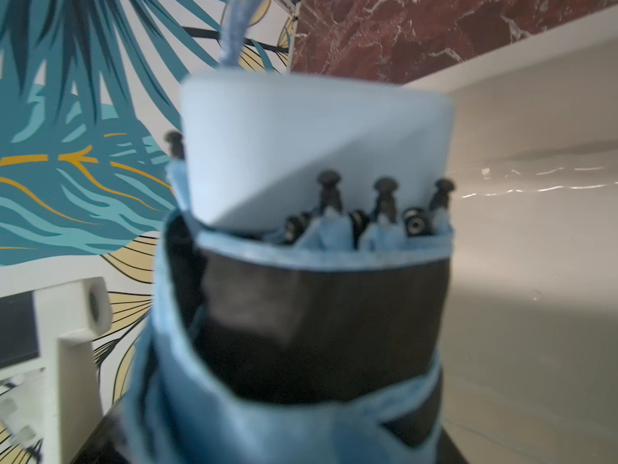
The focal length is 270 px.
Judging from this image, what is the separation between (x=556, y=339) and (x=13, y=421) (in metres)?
0.327

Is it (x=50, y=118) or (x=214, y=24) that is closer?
(x=50, y=118)

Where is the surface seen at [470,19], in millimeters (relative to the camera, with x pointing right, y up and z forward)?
(157, 191, 249)

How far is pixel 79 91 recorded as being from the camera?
34.7cm

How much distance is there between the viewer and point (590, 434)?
169mm

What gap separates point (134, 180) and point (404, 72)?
1.243 feet

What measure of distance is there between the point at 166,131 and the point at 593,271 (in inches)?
19.66

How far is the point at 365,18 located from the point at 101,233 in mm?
436

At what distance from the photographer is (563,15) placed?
0.650ft

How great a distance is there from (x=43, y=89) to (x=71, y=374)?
1.079ft

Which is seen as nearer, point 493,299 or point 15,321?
point 15,321

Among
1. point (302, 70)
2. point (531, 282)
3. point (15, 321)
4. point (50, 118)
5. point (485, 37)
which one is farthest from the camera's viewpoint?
point (302, 70)

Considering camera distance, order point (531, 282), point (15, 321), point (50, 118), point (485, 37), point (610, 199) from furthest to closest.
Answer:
point (50, 118)
point (485, 37)
point (531, 282)
point (610, 199)
point (15, 321)

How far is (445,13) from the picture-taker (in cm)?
26.7

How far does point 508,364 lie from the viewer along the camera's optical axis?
205 millimetres

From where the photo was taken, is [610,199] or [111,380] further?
[111,380]

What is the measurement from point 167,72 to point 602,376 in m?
0.553

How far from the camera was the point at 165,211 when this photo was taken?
1.424 ft

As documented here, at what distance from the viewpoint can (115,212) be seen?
393 millimetres

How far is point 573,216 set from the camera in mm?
180

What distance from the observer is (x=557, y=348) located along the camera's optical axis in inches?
7.26

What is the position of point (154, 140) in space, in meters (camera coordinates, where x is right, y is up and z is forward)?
(-0.219, 0.123, 0.409)

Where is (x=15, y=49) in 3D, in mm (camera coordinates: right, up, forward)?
(-307, 179, 309)
